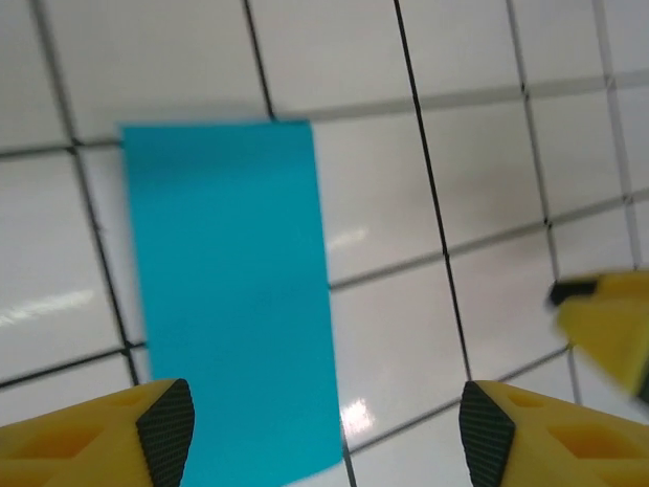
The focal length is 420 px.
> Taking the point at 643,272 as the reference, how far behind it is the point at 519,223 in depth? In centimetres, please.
10.0
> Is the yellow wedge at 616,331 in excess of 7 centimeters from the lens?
Yep
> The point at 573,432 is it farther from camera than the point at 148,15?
Nope
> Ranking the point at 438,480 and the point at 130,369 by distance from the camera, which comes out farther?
point at 438,480
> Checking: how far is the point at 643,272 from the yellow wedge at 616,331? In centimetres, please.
7.0
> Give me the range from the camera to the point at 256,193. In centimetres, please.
22.4
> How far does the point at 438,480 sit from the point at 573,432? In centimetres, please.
24.3
